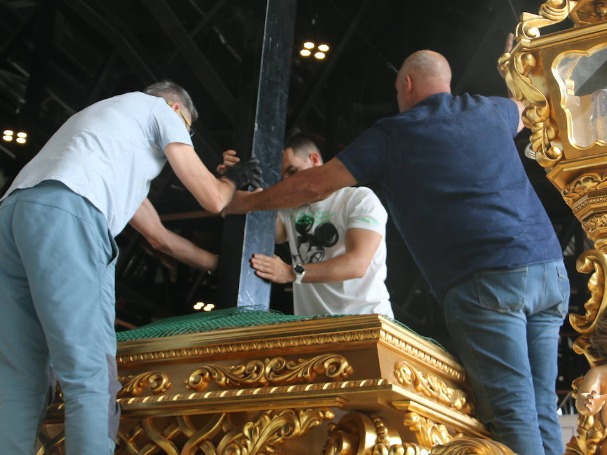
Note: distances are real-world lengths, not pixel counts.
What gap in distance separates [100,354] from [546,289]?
1186 mm

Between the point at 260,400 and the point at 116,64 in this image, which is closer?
the point at 260,400

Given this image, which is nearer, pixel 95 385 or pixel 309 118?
pixel 95 385

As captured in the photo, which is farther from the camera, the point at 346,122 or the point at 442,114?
the point at 346,122

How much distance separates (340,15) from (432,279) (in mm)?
4118

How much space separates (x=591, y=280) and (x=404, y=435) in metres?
0.54

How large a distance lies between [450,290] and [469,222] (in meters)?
0.20

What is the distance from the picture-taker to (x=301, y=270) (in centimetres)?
265

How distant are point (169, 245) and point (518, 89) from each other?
160 cm

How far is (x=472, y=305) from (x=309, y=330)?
547mm

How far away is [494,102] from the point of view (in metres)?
2.45

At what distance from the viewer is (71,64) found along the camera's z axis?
21.8ft

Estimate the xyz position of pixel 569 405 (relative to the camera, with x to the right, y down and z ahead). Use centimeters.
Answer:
(423, 283, 1266)

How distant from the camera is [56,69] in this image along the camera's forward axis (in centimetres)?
672

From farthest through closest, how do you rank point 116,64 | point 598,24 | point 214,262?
point 116,64 → point 214,262 → point 598,24

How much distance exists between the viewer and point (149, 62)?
5451 millimetres

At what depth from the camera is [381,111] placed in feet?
22.1

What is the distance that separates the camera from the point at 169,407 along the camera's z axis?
186cm

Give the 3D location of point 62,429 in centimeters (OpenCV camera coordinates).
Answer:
(-61, 52, 205)

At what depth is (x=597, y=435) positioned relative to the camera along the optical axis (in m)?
1.35

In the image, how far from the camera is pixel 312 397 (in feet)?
5.48

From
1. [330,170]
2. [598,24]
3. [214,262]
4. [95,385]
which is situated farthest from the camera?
[214,262]

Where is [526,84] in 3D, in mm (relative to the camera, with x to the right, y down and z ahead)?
(444, -286, 1572)
